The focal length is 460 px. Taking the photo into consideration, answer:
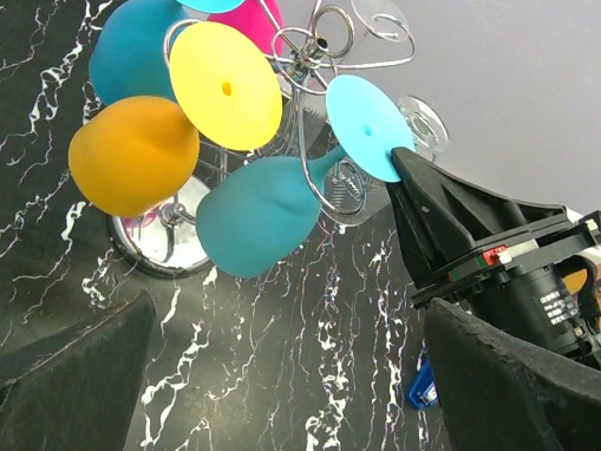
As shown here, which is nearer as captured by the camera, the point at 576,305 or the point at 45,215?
the point at 576,305

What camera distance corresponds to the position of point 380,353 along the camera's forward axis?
696 mm

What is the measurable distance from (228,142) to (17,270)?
1.141ft

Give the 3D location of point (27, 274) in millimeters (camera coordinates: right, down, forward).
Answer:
(-287, 51, 475)

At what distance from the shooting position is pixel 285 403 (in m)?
0.580

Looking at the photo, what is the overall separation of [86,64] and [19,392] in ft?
2.055

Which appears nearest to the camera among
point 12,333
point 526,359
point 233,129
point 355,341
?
point 526,359

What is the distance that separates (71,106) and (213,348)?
1.139 feet

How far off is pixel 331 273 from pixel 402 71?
34.3 centimetres

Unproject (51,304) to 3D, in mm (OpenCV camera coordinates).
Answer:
(-263, 83, 478)

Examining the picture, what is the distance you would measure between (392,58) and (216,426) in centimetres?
58.9

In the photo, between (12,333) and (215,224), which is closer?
(215,224)

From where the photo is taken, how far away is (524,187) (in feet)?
3.019

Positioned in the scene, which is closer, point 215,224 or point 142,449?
point 215,224

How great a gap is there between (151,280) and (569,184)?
2.592 ft

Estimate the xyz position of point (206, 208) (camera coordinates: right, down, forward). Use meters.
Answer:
(-0.073, -0.013, 0.359)

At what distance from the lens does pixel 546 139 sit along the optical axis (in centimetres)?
81.4

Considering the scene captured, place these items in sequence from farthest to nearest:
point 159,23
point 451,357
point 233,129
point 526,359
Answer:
point 159,23 > point 233,129 > point 451,357 > point 526,359

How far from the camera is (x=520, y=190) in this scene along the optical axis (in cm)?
92.8

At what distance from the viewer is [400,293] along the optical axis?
0.766m

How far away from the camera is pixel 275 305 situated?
0.628 meters

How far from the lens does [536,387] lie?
0.080 m

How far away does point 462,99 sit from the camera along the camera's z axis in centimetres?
77.7
